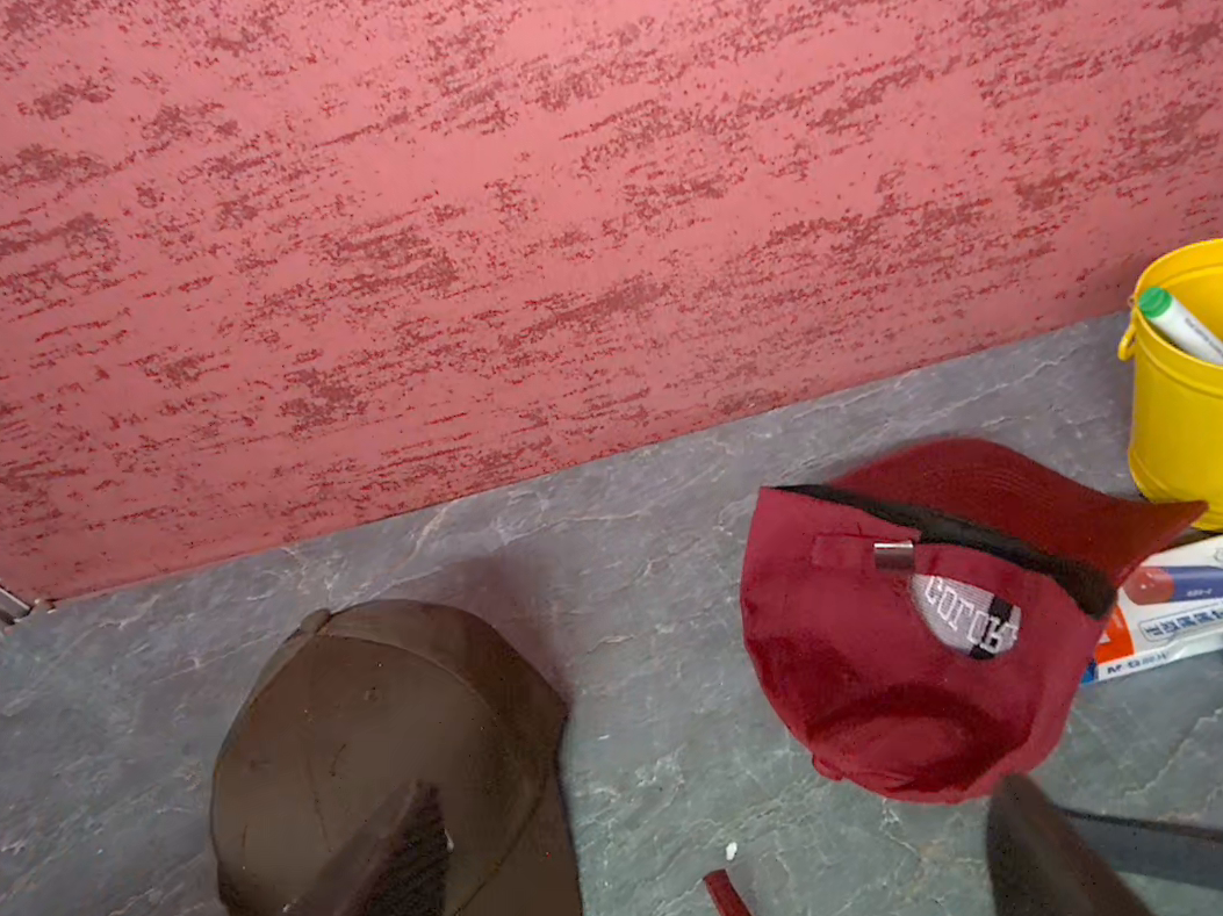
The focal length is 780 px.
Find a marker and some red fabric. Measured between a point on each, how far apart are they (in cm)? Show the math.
Marker: pixel (1168, 317), depth ~ 38.1 cm
Red fabric: pixel (913, 719), depth ~ 36.4 cm
Gap in the image plane ~ 21.8 cm
Depth gap = 38.1 - 36.4 = 1.7 cm
Straight-line distance = sqrt(gap in the image plane**2 + depth gap**2) = sqrt(21.8**2 + 1.7**2) = 21.9 cm
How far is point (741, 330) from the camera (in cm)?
54.7
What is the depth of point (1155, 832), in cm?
33.6
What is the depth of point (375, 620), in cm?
42.1
